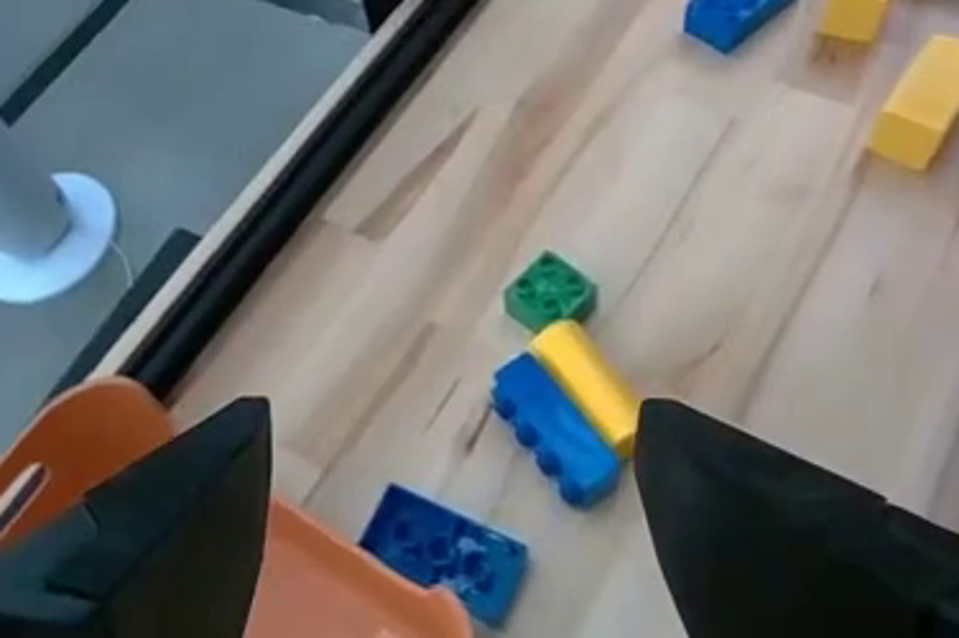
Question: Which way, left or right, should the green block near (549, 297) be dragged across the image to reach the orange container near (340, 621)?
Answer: Left.

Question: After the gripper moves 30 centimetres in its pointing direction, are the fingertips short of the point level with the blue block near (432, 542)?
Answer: No.

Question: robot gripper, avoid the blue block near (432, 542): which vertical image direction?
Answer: Up.

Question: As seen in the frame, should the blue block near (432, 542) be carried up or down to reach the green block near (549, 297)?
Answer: Up.

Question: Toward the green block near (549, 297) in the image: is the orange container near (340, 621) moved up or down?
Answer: Up.

